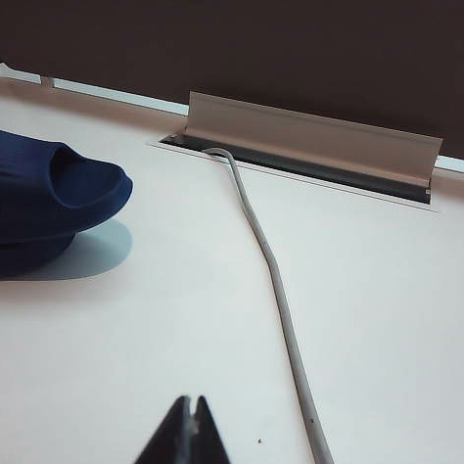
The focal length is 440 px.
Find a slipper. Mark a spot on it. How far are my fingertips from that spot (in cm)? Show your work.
Where the fingertips would meet: pixel (192, 406), depth ≈ 9.6 cm
Slipper: pixel (7, 191), depth ≈ 31.0 cm
Ahead = object depth - fingertip depth = 31.0 - 9.6 = 21.4 cm
Right of the fingertips ≈ -14.8 cm
Down from the fingertips ≈ -6.6 cm
Distance = sqrt(ahead^2 + right^2 + down^2) = sqrt(21.4^2 + (-14.8)^2 + (-6.6)^2) = 26.8 cm
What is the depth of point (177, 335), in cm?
31.5
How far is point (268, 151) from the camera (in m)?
0.66
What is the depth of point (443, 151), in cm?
62.0
